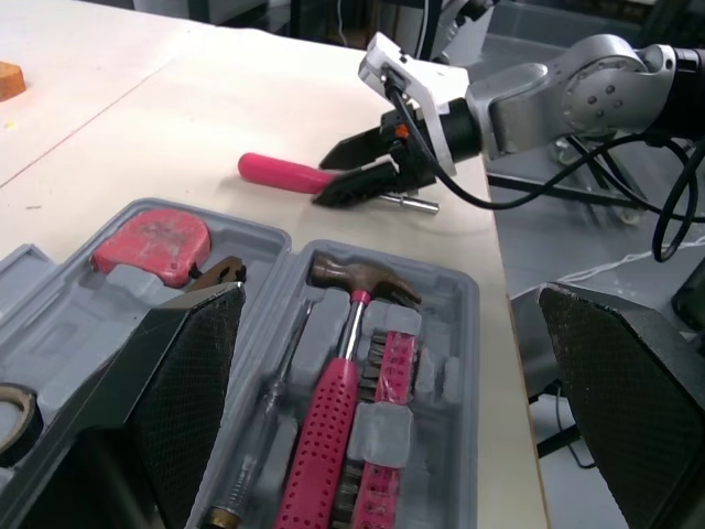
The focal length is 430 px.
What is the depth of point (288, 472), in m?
0.20
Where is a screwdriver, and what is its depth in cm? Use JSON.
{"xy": [226, 513], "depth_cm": 17.6}
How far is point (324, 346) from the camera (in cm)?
24.1
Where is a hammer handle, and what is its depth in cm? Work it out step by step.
Position in the image: (306, 501)
Opposite edges: (299, 440), (344, 453)
Size in pixels = sqrt((344 - 299)**2 + (453 - 440)**2) = 47 px
True size ~ 2.1 cm
Depth = focal length * true size / size in pixels = 430 * 2.1 / 47 = 19.2 cm
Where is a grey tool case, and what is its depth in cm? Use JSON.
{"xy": [69, 314], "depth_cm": 23.9}
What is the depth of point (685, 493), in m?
0.06
